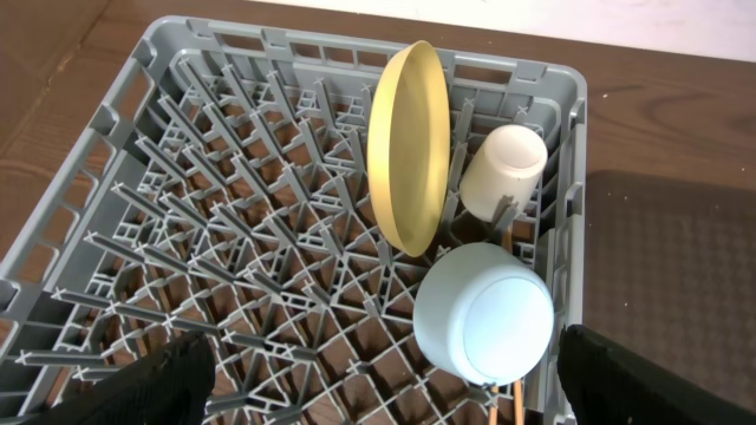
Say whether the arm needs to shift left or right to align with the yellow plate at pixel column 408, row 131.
right
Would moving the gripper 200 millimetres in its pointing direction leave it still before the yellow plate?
Yes.
